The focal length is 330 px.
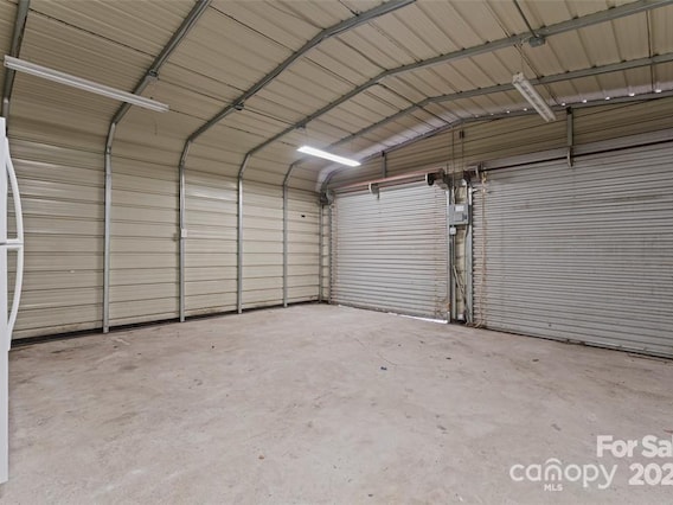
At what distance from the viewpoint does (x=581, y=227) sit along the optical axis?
517 centimetres

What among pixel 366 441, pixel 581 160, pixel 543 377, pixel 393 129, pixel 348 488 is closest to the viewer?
pixel 348 488

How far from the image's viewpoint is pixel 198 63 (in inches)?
170

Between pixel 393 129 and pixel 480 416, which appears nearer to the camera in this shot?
pixel 480 416

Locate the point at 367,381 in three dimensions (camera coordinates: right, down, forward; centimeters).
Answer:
(34, 139, 359)

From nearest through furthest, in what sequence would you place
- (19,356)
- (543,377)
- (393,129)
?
(543,377) < (19,356) < (393,129)

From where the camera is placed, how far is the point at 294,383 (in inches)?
139

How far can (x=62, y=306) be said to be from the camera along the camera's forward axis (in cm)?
536

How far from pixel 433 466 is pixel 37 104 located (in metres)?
6.61

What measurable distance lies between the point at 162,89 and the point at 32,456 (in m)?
4.51

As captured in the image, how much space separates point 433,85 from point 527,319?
419 centimetres

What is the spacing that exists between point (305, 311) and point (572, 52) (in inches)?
259

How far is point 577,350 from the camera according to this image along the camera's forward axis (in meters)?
4.81

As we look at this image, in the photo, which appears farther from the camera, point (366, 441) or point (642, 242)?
point (642, 242)

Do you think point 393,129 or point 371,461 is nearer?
point 371,461

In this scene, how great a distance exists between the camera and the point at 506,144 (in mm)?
6012

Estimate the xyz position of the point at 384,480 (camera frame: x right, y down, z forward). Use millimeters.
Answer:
(295, 1393, 2028)

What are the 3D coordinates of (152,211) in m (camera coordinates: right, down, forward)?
(-3.50, -0.78, 6.37)

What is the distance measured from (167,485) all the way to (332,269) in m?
7.28

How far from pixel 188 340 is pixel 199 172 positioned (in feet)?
11.8

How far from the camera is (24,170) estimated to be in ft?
16.6

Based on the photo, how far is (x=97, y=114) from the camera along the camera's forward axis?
17.3 ft

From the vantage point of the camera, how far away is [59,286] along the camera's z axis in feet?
17.5
